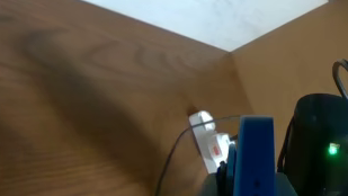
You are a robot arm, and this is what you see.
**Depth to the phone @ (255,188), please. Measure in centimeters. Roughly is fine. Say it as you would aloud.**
seven centimetres

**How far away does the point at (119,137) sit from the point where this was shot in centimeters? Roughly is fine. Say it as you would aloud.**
fifty-seven centimetres

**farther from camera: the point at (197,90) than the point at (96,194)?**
yes

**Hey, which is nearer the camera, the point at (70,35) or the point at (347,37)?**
the point at (70,35)

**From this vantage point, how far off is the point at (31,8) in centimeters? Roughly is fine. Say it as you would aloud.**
fifty-two centimetres

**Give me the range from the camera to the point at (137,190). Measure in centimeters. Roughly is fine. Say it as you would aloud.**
fifty-five centimetres

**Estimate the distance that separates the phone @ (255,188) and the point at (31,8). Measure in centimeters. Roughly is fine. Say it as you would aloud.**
fifty-two centimetres

